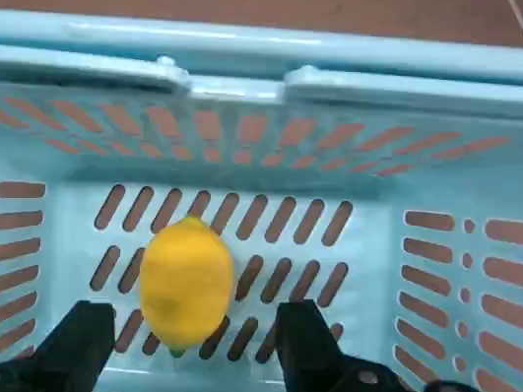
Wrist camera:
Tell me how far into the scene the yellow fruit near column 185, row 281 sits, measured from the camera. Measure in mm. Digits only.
234
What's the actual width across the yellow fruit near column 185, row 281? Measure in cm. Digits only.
7.1
